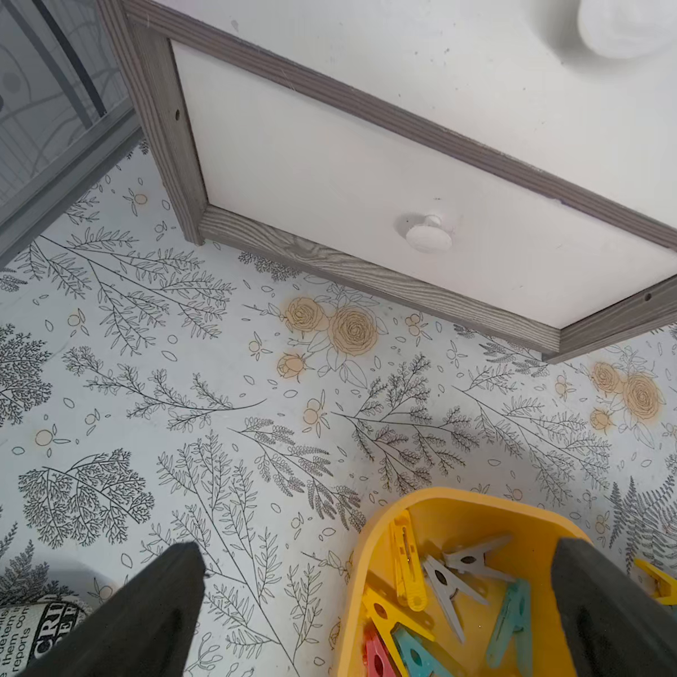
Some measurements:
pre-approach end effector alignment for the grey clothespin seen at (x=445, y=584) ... right: 2.0 inches; down: 6.7 inches
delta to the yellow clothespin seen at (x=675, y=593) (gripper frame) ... right: 9.5 inches; down: 8.5 inches; forward: 4.8 inches
